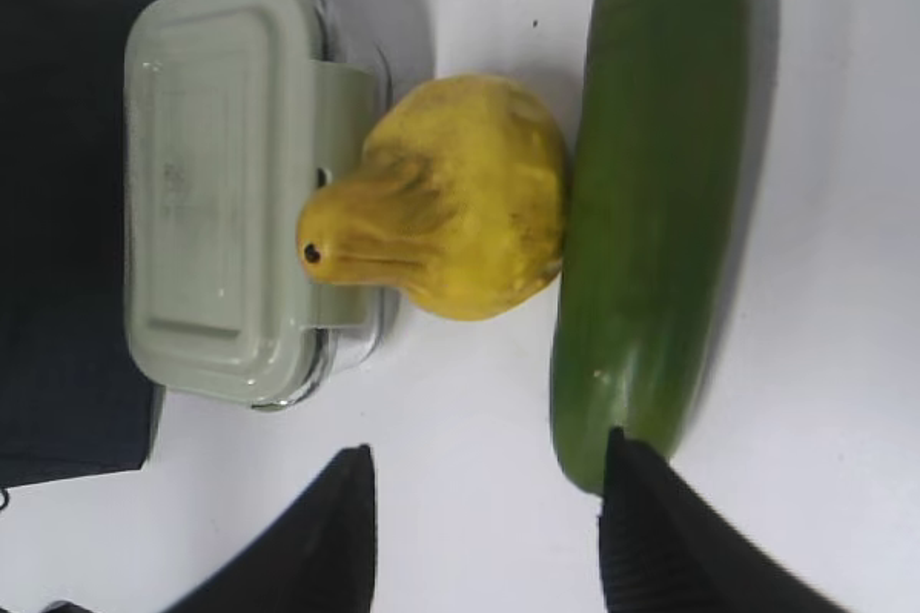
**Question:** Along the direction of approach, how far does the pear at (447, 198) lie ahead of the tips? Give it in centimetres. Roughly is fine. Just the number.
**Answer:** 10

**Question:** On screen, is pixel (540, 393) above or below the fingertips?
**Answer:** above

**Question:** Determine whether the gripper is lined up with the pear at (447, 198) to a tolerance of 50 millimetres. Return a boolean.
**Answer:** true

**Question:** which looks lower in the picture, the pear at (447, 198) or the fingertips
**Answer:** the fingertips

